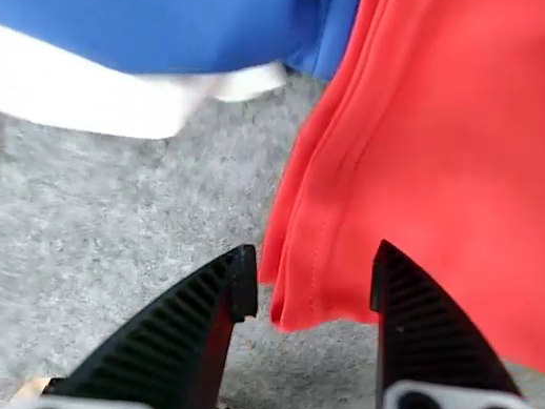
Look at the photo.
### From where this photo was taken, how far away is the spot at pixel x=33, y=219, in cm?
About 17.1 centimetres.

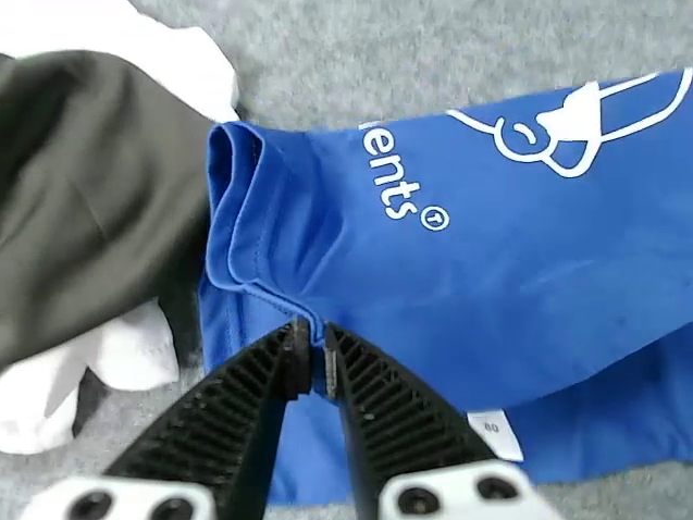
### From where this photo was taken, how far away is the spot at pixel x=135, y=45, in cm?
About 26.8 centimetres.

